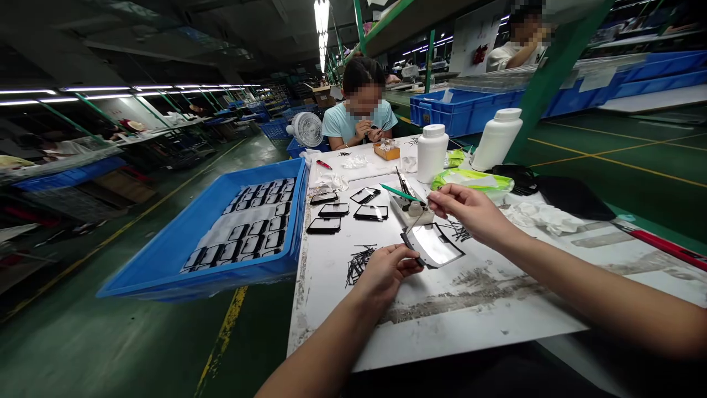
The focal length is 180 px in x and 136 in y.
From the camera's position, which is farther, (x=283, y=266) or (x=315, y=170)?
(x=315, y=170)

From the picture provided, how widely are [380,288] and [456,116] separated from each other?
81.1cm

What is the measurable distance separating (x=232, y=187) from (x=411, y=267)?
990mm

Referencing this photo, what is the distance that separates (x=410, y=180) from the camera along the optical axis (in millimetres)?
539

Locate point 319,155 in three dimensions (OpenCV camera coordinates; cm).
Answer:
(-19.5, -26.8, 82.6)

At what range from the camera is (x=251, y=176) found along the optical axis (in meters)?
0.917

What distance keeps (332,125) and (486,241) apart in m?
0.962

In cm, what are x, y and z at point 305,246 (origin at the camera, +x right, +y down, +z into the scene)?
(-12.3, 14.1, 39.2)

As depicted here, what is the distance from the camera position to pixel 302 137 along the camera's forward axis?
1.249 metres

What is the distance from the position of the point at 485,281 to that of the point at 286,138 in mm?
3943

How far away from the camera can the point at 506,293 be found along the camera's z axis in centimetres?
25.4

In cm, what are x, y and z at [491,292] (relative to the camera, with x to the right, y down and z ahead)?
(19.2, 18.2, 25.8)

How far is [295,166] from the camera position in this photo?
0.889m

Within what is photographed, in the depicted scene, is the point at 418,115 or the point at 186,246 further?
the point at 418,115

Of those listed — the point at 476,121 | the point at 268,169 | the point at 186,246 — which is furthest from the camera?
the point at 268,169

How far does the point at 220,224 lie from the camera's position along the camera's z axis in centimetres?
70.4

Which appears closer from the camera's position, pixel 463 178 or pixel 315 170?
pixel 463 178

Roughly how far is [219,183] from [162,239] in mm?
375

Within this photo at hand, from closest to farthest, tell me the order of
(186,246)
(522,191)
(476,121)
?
(522,191) → (186,246) → (476,121)

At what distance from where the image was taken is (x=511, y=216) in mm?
355

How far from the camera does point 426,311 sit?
0.251 meters

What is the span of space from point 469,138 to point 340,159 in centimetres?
56.3

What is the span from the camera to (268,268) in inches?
16.63
